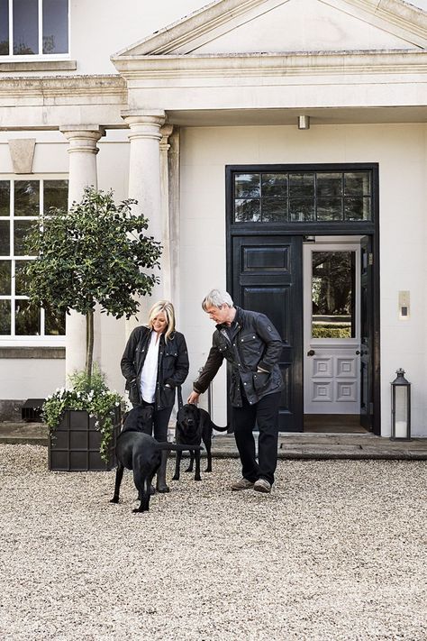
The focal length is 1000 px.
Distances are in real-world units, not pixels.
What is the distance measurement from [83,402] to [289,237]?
3.28 metres

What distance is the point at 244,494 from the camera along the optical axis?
8.17 m

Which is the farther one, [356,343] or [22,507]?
[356,343]

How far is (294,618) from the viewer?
198 inches

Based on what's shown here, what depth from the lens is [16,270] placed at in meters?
12.4

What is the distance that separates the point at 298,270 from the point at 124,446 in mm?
4216

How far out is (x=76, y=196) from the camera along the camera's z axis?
10.4 m

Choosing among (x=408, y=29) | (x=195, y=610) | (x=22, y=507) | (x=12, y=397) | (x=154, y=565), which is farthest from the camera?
(x=12, y=397)

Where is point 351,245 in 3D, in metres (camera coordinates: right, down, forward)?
(1.80, -0.97, 13.05)

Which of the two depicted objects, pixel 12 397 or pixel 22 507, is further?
pixel 12 397

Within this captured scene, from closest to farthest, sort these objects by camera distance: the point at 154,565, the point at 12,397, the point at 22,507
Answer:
the point at 154,565 → the point at 22,507 → the point at 12,397

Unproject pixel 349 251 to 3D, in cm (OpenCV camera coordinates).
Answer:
(178, -91, 1311)

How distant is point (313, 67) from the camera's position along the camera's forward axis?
9.67 metres

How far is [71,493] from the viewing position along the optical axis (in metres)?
8.30

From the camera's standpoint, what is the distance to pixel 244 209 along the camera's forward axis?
444 inches

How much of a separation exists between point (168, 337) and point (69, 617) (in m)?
3.50

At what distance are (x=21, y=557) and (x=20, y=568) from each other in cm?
26

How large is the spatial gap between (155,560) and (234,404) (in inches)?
82.6

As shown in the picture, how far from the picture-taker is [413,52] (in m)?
9.52

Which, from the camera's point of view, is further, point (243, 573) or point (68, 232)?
point (68, 232)

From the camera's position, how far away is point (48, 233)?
9172 mm

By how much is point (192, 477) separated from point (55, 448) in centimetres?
134

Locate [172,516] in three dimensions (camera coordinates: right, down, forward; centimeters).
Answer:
(-30, 145, 743)
